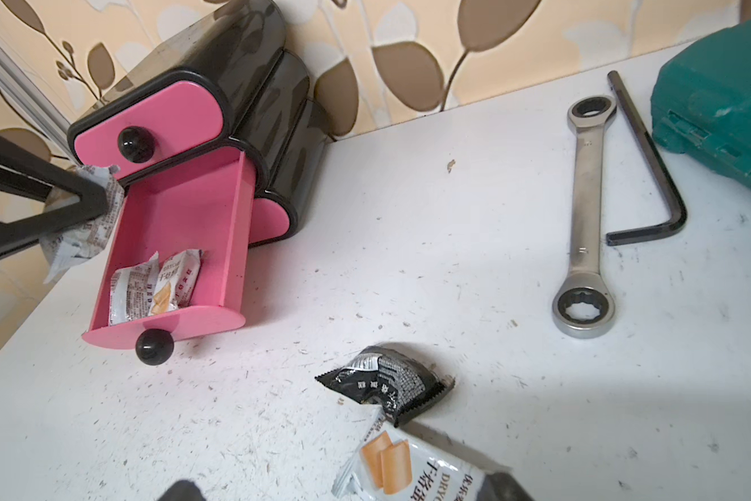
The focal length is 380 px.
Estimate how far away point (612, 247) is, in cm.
25.9
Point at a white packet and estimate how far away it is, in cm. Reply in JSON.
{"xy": [406, 477], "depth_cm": 21.5}
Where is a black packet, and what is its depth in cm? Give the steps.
Location: (387, 380)
Endpoints: (371, 404), (400, 353)
Size in pixels = √((400 − 371)² + (404 − 353)²) = 59 px
True size ≈ 3.7 cm
Distance from the camera = focal length × true size ÷ size in pixels = 380 × 3.7 ÷ 59 = 23.8 cm
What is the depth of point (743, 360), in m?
0.192
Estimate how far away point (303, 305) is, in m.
0.361
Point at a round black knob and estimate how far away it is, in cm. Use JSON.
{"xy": [156, 340], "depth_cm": 32.9}
